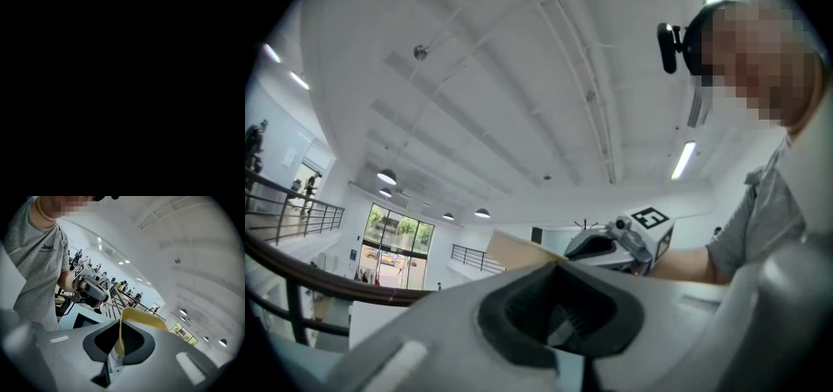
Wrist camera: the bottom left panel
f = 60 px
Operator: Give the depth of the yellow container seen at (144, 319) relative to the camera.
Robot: 0.15 m.
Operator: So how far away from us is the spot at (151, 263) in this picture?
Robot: 2.39 m.
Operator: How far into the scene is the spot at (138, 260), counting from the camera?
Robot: 2.21 m.
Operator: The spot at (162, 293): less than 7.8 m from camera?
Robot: Yes.
